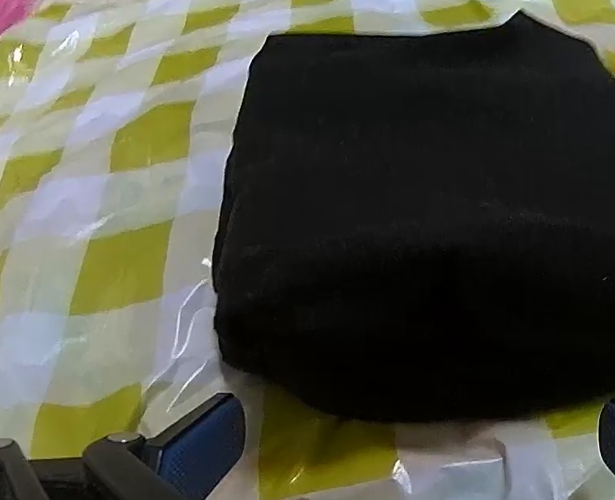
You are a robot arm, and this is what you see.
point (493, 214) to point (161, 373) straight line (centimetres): 15.2
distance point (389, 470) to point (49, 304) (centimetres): 19.8
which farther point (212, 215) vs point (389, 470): point (212, 215)
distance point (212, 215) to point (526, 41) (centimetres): 20.4
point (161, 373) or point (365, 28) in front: point (161, 373)
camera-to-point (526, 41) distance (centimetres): 30.9
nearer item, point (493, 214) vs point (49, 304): point (493, 214)
